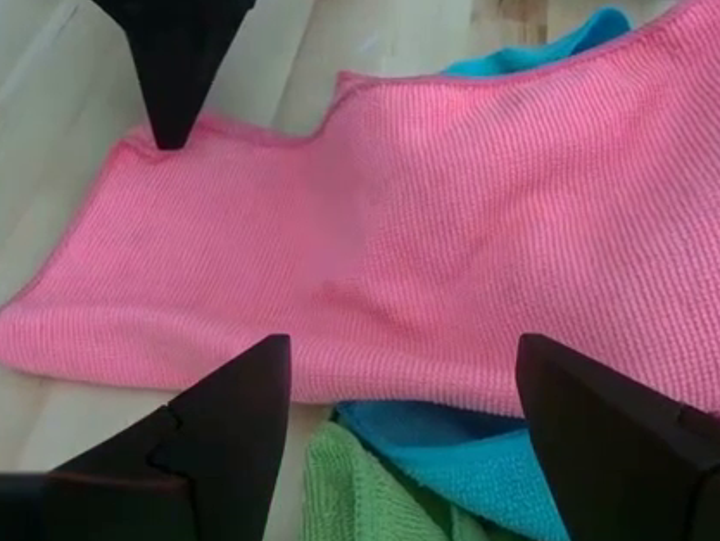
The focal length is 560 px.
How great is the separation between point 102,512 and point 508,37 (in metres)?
0.339

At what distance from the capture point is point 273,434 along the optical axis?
0.089 metres

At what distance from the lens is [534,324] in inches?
6.89

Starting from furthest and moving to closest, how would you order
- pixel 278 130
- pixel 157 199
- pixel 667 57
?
pixel 278 130 > pixel 157 199 > pixel 667 57

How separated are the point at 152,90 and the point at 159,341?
3.99 inches

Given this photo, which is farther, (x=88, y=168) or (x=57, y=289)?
(x=88, y=168)

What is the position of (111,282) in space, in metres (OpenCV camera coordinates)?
(-0.103, 0.005, 0.231)

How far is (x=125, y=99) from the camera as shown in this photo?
28.2cm

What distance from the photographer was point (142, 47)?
21.2 cm

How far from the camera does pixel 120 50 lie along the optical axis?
29.8cm

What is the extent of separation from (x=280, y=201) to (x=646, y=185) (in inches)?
5.82

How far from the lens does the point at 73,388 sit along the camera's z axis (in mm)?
212

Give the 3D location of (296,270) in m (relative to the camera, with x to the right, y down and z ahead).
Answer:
(-0.026, 0.000, 0.230)

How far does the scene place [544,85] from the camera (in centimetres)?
19.5

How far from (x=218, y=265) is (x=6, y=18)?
0.671 feet

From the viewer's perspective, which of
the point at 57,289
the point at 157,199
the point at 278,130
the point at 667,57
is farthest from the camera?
the point at 278,130

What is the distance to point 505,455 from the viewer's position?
0.170 metres

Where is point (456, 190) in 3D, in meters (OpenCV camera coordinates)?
(0.033, -0.027, 0.193)

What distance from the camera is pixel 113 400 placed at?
21.2 cm

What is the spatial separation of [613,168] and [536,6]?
0.205 metres

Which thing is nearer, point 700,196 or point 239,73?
point 700,196

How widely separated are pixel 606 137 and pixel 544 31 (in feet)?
0.571

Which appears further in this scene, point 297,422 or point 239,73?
point 239,73
